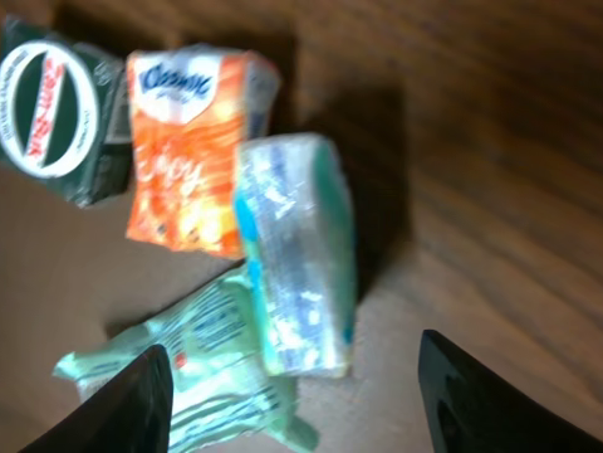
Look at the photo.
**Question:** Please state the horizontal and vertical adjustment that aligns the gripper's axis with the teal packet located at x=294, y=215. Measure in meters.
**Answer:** Right: 0.003 meters, then up: 0.023 meters.

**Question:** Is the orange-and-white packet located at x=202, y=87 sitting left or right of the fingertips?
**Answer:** Left.

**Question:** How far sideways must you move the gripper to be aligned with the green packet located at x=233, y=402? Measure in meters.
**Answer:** Left: 0.019 meters.

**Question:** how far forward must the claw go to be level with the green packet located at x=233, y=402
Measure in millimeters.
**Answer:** 39 millimeters.

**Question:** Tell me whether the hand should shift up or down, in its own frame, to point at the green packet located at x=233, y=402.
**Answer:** Down.

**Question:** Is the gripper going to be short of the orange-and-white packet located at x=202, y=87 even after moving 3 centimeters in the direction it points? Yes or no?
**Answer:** Yes.

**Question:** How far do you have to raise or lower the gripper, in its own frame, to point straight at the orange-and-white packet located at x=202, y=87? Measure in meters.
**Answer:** Up: 0.055 meters.

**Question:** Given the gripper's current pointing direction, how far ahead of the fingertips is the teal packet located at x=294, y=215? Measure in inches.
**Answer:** 1.6 inches.

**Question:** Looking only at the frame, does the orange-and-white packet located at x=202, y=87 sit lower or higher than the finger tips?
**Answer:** Higher.

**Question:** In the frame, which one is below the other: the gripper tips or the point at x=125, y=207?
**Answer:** The gripper tips.

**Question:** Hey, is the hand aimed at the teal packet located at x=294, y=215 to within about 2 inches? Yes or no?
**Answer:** Yes.

